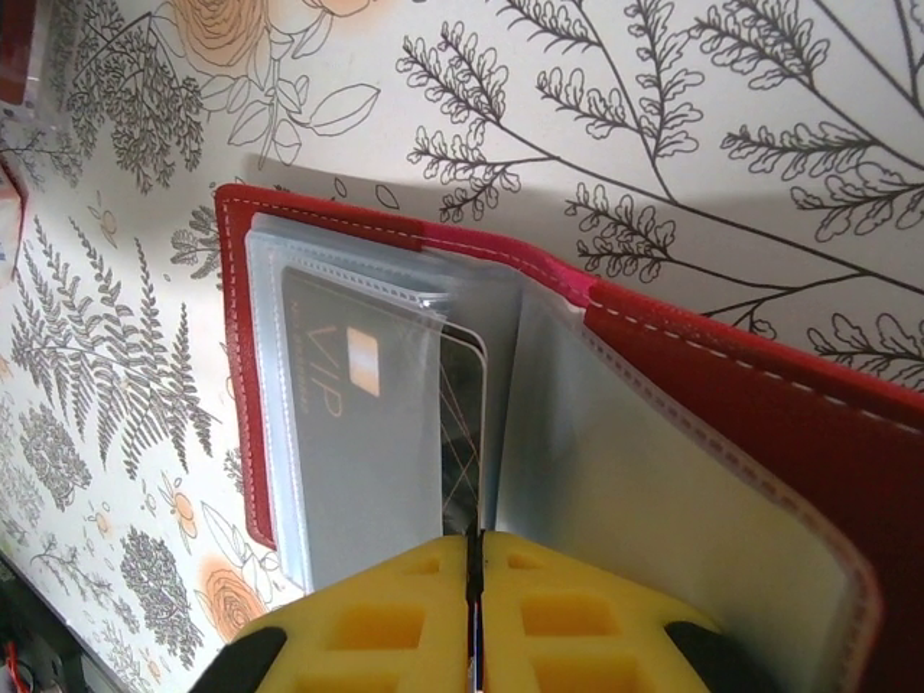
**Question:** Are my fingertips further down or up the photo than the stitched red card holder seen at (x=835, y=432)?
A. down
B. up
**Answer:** A

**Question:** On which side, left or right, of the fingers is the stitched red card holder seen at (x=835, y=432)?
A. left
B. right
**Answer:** B

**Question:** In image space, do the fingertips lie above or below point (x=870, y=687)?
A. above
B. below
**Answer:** A

